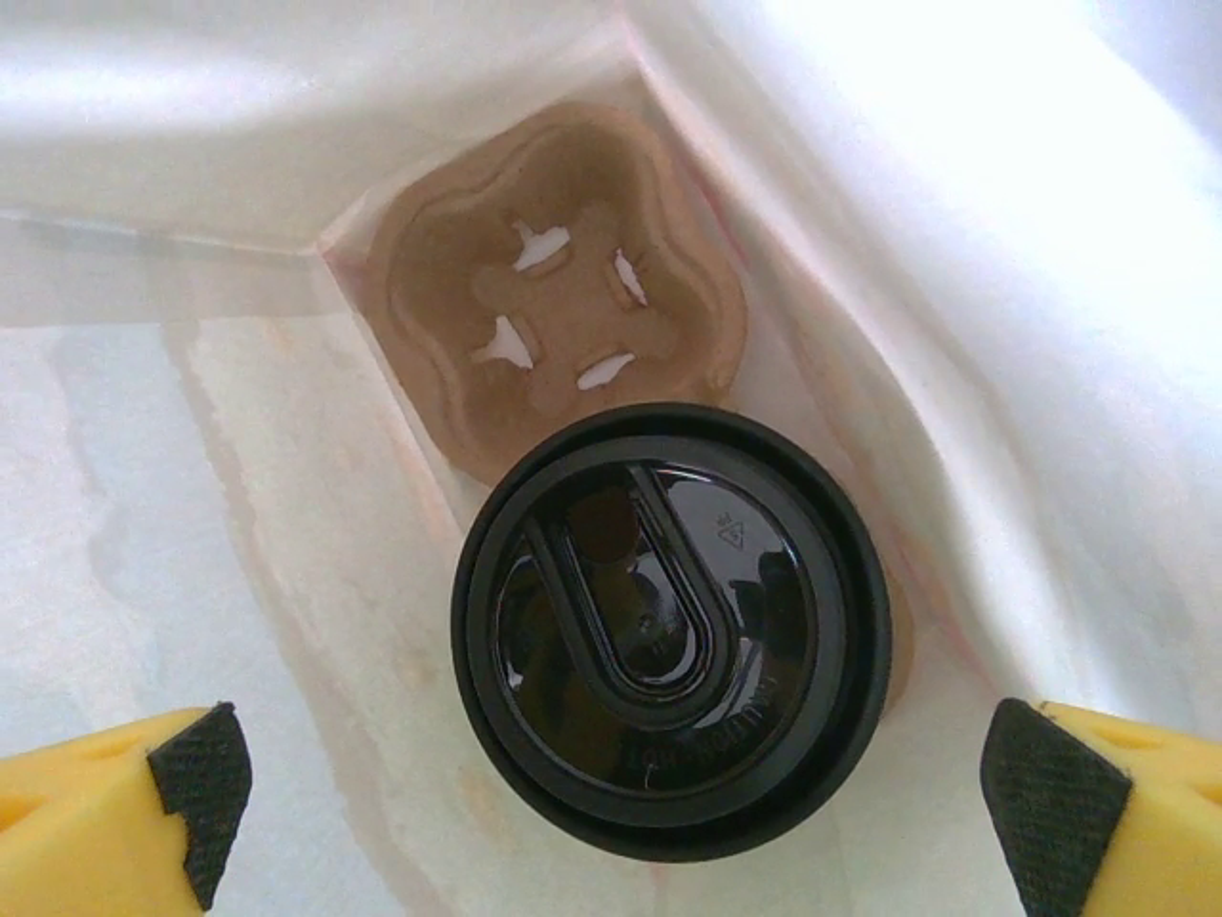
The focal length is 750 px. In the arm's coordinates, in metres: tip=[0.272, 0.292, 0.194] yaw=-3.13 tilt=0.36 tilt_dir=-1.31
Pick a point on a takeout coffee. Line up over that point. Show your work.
Takeout coffee: at (667, 631)
Spot straight below the gripper: (635, 625)
Error right in the image: about 0.006 m
Error up in the image: about -0.001 m
Image right, in the arm's axes = (cos(yaw), sin(yaw)) = (cos(-3.13), sin(-3.13)) = (-1.000, -0.012)
Image up, in the arm's axes = (-sin(yaw), cos(yaw)) = (0.012, -1.000)
Move = error right * image right + error up * image up = 0.006 * (-1.000, -0.012) + (-0.001) * (0.012, -1.000) = (-0.006, 0.001) m
New position = tip + move = (0.272, 0.292) + (-0.006, 0.001) = (0.266, 0.293) m
Distance to move = sqrt((-0.006)^2 + 0.001^2) = 0.006 m
Already lined up (within 0.02 m)? 0.006 < 0.02, so yes
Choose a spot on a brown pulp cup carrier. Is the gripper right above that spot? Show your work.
Brown pulp cup carrier: at (545, 287)
Spot straight below the gripper: (635, 625)
Error right in the image: about -0.037 m
Error up in the image: about 0.075 m
Image right, in the arm's axes = (cos(yaw), sin(yaw)) = (cos(-3.13), sin(-3.13)) = (-1.000, -0.012)
Image up, in the arm's axes = (-sin(yaw), cos(yaw)) = (0.012, -1.000)
Move = error right * image right + error up * image up = -0.037 * (-1.000, -0.012) + 0.075 * (0.012, -1.000) = (0.038, -0.075) m
New position = tip + move = (0.272, 0.292) + (0.038, -0.075) = (0.310, 0.217) m
Distance to move = sqrt(0.038^2 + (-0.075)^2) = 0.084 m
Lined up (within 0.02 m)? 0.084 >= 0.02, so no
